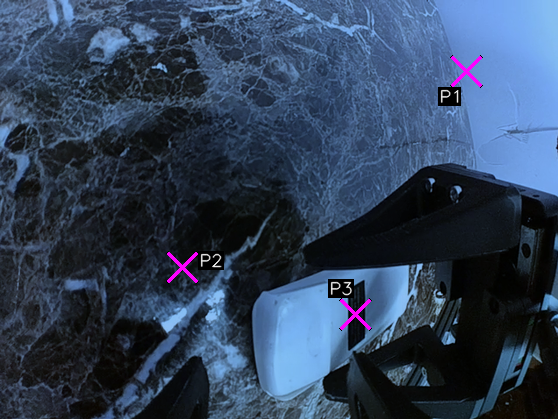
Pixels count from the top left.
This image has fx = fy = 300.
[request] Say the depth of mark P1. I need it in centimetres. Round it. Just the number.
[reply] 48
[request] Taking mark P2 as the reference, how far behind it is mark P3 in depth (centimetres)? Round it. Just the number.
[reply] 4
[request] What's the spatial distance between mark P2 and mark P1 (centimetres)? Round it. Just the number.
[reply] 65
